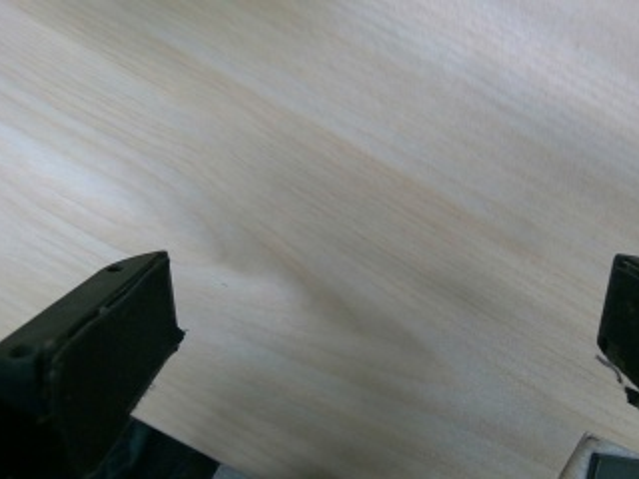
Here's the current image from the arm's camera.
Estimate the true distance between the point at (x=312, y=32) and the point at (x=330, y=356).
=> It's about 0.096 m.
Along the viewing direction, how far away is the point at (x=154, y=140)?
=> Somewhere near 0.132 m.
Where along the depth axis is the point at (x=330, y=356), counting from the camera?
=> Estimated at 0.135 m.
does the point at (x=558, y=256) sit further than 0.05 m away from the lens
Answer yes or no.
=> Yes.
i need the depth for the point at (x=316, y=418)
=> 0.138 m from the camera.
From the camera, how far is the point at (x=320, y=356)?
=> About 0.135 m.
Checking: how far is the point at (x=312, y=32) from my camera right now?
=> Looks like 0.123 m.
